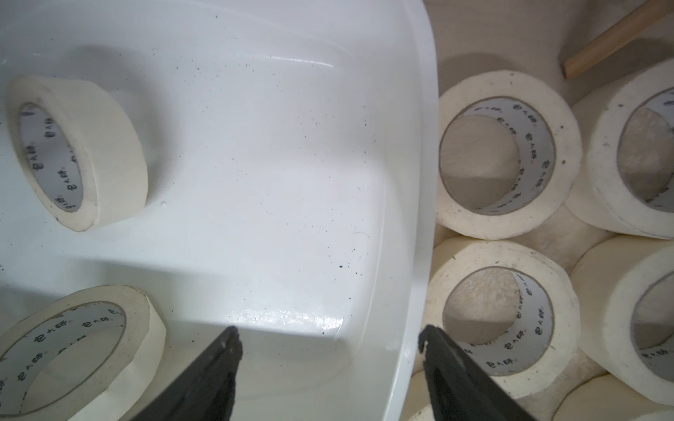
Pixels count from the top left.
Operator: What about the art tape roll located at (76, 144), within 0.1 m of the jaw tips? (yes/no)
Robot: No
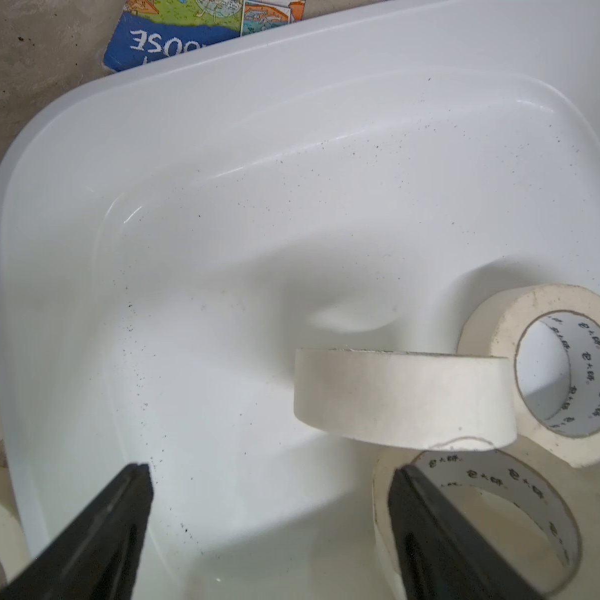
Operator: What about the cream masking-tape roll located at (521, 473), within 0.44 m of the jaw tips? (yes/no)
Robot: Yes
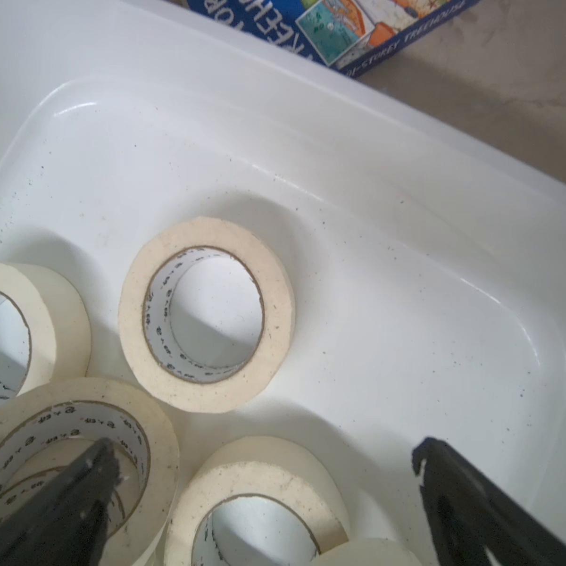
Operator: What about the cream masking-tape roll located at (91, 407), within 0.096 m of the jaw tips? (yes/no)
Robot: No
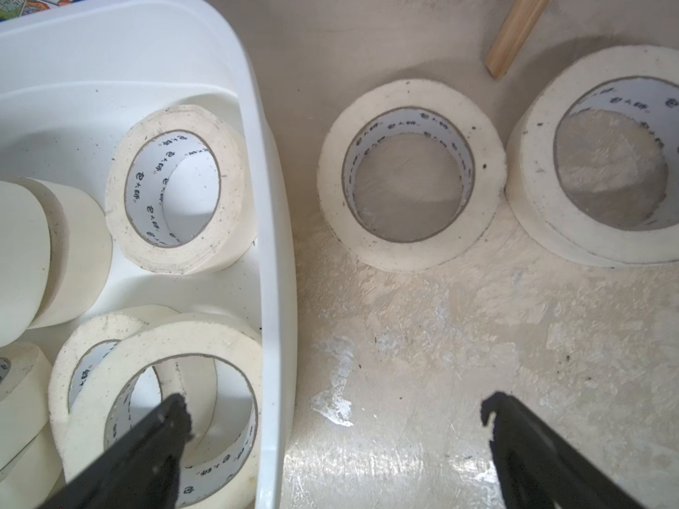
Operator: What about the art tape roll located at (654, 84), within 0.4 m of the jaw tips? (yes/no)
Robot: Yes
